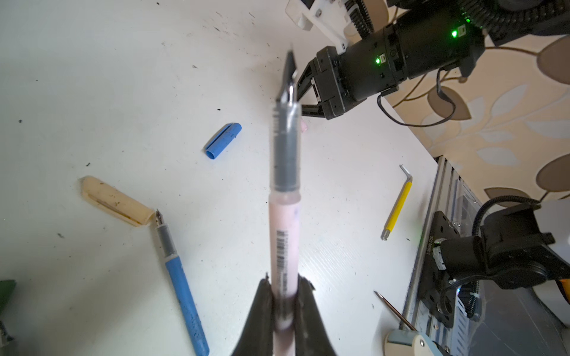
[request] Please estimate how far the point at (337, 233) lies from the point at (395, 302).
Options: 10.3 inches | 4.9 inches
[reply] 4.9 inches
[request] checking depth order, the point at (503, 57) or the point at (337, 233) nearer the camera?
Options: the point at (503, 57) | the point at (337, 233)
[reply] the point at (337, 233)
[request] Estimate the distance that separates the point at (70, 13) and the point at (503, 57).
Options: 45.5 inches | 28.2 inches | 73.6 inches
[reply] 28.2 inches
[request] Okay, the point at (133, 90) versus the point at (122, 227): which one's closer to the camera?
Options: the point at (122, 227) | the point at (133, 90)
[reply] the point at (122, 227)
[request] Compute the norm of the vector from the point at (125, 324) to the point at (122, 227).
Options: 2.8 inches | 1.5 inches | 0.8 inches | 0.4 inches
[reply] 2.8 inches
